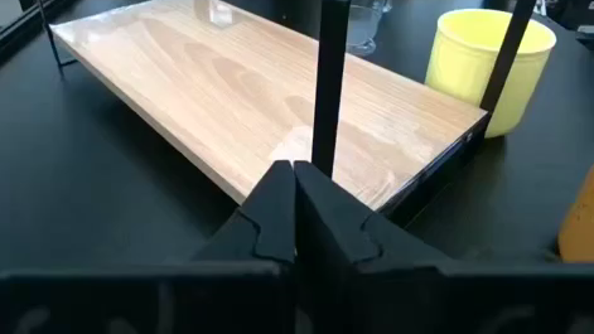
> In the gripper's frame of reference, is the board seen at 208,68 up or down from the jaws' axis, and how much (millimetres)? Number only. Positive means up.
-38
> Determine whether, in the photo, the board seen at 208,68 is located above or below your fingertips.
above
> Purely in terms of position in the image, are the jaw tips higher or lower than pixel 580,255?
higher
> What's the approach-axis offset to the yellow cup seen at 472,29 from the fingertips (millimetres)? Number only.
270
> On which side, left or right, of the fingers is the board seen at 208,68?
left
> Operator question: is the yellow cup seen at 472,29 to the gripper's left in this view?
no
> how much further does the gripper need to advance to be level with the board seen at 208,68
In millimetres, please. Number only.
276
